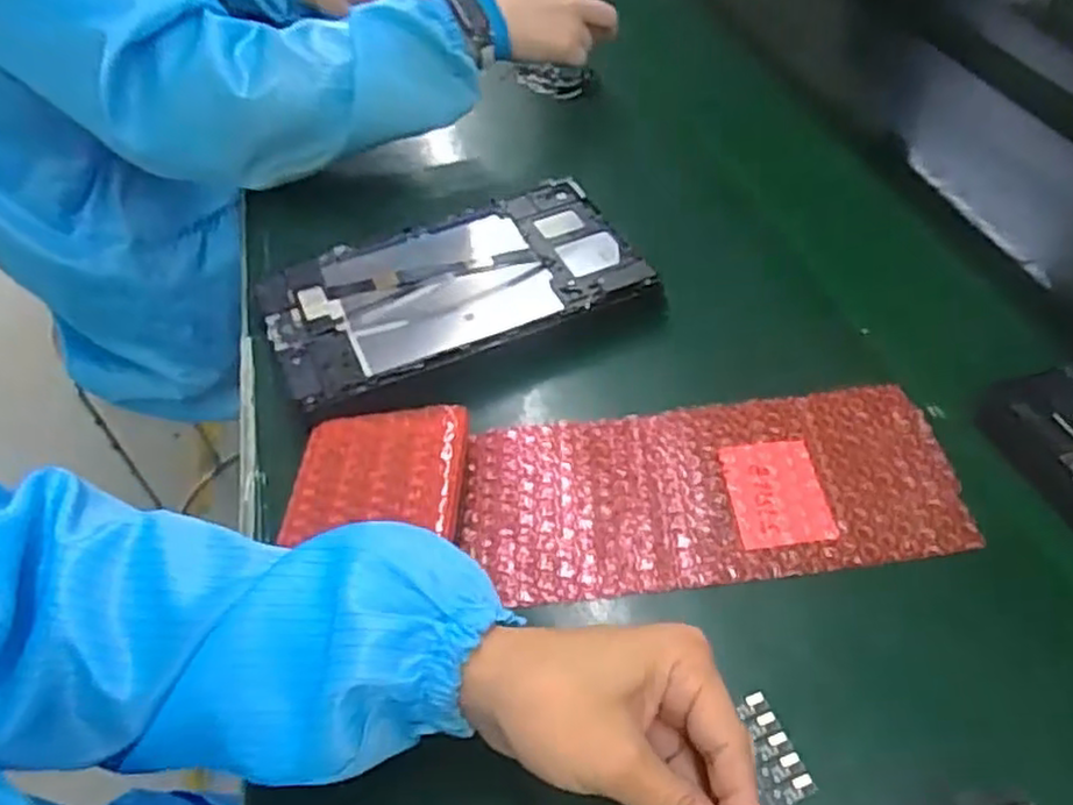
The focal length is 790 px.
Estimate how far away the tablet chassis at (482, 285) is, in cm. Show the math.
Edge pixels: (277, 362), (610, 226)
True span ≈ 24.0 cm
Apparent span = √((610 − 277)² + (362 − 226)²) = 360 px
Distance = focal length × true span ÷ apparent span = 790 × 24.0 ÷ 360 = 52.7 cm
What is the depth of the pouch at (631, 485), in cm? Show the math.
Edge pixels: (284, 516), (961, 485)
True span ≈ 36.6 cm
Apparent span = √((961 − 284)² + (516 − 485)²) = 678 px
Distance = focal length × true span ÷ apparent span = 790 × 36.6 ÷ 678 = 42.6 cm
